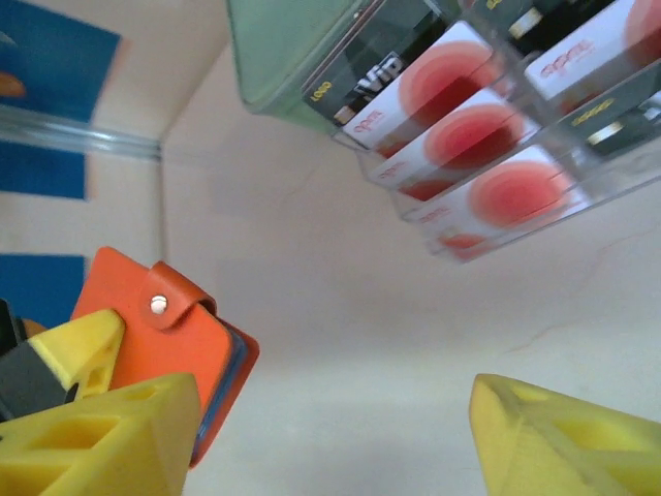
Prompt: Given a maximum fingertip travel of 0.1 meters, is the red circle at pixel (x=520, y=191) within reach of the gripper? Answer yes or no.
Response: No.

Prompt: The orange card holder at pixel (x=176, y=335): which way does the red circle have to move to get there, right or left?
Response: Left.

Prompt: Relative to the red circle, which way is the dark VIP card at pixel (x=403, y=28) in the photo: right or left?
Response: Left.

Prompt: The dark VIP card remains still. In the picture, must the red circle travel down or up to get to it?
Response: Up.

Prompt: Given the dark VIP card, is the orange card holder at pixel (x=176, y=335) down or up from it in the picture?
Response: Down.

